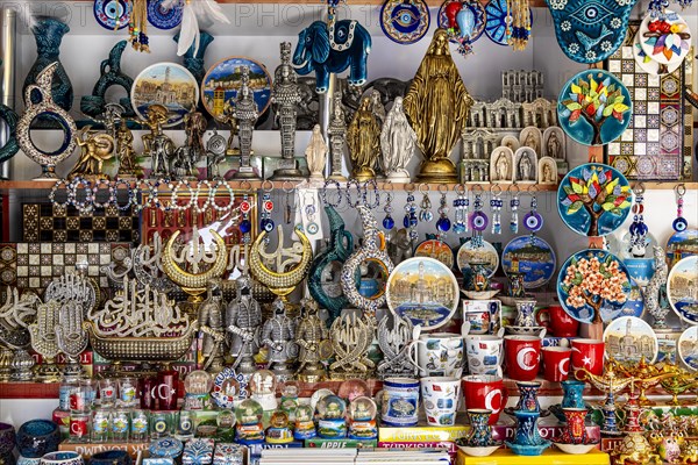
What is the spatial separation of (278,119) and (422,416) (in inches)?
43.6

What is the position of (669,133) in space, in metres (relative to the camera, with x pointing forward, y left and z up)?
(2.91, -1.04, 0.32)

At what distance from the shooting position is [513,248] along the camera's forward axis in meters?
3.16

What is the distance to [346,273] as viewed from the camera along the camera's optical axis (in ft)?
9.41

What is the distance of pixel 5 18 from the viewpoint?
3039 millimetres

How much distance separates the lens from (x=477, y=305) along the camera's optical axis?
9.67 ft

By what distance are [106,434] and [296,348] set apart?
0.64 m

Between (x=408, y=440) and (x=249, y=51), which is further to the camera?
(x=249, y=51)

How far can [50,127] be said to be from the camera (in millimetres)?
3086

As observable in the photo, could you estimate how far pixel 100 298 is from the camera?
2.98m

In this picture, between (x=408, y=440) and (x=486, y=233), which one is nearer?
(x=408, y=440)

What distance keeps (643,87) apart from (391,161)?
33.5 inches

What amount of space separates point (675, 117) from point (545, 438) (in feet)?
3.67

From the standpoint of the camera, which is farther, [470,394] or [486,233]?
[486,233]

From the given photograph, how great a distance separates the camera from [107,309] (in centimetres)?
284

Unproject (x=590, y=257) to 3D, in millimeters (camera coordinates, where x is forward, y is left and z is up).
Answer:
(2896, -780, -81)

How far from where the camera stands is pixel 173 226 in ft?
10.0

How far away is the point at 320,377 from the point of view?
9.32ft

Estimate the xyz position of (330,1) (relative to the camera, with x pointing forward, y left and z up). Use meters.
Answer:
(2.82, 0.06, 0.73)

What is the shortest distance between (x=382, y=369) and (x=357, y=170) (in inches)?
25.7

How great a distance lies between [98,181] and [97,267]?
33cm
